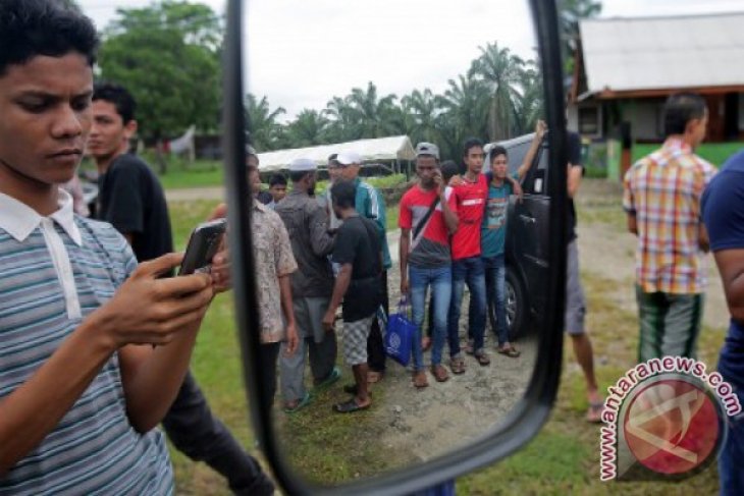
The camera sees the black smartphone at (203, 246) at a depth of 5.1 feet.
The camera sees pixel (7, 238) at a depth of 6.1 feet.
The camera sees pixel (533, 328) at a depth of 5.3 feet.
